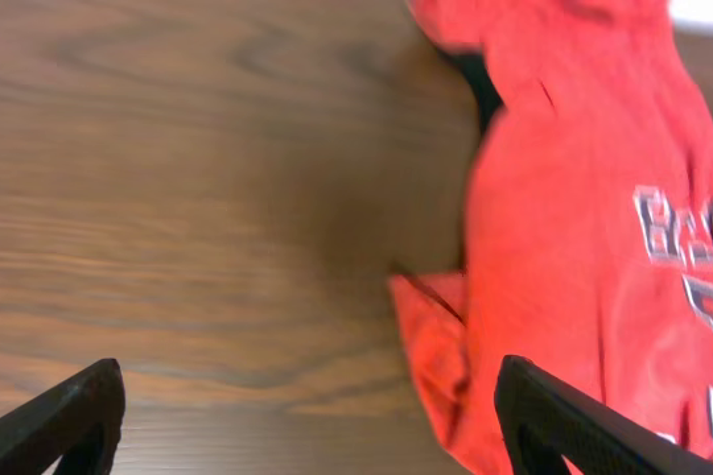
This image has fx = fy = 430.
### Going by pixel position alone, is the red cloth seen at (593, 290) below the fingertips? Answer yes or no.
no

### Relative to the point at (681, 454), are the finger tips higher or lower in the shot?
higher

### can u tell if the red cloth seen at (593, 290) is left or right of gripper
right

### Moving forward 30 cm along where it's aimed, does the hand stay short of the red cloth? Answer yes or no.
no

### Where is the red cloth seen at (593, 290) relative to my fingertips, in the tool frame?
right: 18.4 cm; down: 7.5 cm; forward: 16.4 cm

